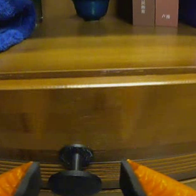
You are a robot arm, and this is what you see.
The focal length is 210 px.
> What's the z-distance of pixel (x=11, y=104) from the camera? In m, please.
0.125
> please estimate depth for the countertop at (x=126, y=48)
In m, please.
0.174
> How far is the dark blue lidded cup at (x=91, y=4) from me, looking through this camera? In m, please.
0.306
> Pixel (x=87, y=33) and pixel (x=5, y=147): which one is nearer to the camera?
pixel (x=5, y=147)
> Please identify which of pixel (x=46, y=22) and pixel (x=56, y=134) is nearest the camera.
pixel (x=56, y=134)
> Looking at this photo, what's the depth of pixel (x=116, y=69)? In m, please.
0.130
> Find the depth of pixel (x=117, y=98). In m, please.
0.125
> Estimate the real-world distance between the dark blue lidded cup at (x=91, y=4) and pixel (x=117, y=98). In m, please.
0.253
